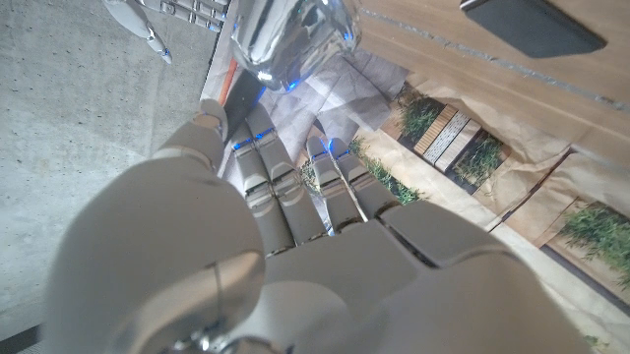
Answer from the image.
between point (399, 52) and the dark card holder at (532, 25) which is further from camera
point (399, 52)
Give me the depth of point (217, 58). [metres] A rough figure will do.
0.91 m
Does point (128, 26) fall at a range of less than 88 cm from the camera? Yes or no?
yes
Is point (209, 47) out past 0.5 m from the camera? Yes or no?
yes
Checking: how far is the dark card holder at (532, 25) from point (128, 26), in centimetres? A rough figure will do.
53 cm
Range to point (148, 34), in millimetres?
383 mm
